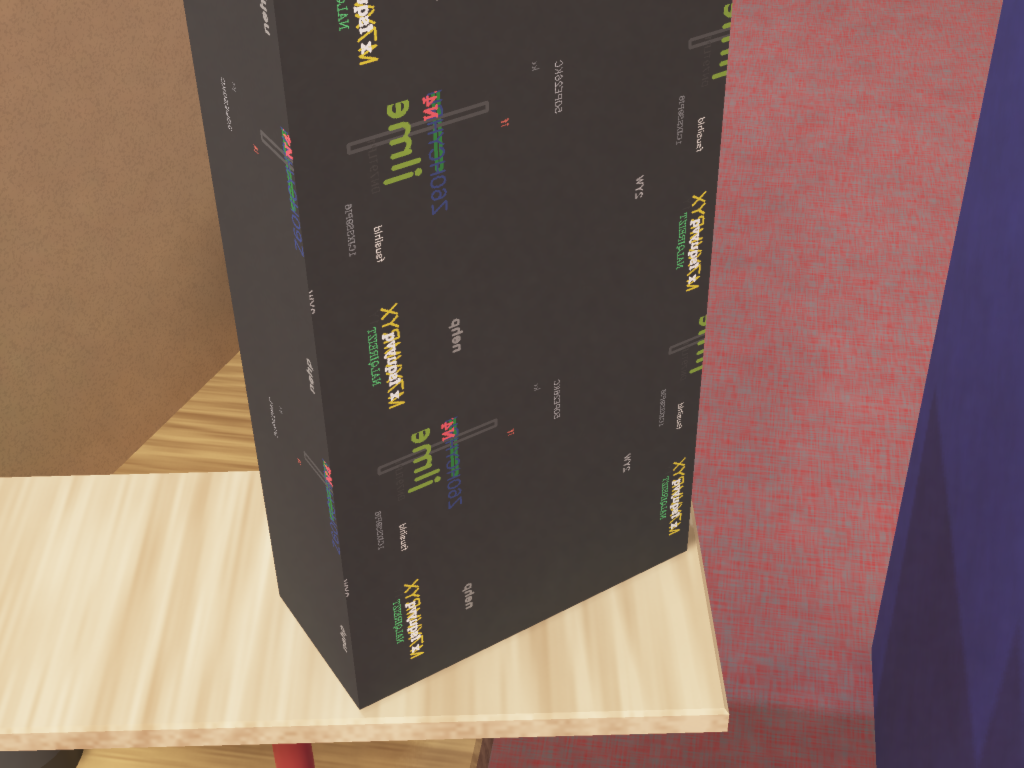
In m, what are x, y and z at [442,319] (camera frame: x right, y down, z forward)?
(-0.013, -0.012, 0.278)

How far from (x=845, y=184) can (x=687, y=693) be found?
200.4 cm

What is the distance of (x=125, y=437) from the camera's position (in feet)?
2.11

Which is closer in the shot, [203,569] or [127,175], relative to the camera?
[203,569]

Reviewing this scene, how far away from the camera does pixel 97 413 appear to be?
620 mm

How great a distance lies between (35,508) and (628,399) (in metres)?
0.17

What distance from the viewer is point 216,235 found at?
0.67 m

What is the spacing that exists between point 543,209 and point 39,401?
1.194 ft

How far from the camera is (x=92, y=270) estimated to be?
0.59m

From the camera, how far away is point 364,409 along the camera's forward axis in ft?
0.92

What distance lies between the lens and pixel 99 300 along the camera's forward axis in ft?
1.97

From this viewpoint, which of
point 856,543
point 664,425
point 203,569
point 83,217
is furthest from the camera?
point 856,543

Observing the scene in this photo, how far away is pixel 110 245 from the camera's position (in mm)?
598

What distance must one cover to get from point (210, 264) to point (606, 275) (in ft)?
1.33

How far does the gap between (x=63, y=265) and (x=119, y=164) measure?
0.158ft

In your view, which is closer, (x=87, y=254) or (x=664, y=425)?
(x=664, y=425)

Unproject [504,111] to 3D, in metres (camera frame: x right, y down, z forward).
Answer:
(-0.001, -0.048, 0.260)

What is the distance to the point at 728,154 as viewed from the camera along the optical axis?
2320 mm

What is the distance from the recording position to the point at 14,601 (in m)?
0.36

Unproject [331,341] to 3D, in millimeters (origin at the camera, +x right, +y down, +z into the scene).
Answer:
(-33, -8, 266)

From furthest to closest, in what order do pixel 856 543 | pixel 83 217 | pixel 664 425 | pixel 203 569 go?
1. pixel 856 543
2. pixel 83 217
3. pixel 203 569
4. pixel 664 425

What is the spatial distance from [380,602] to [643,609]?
0.07 meters
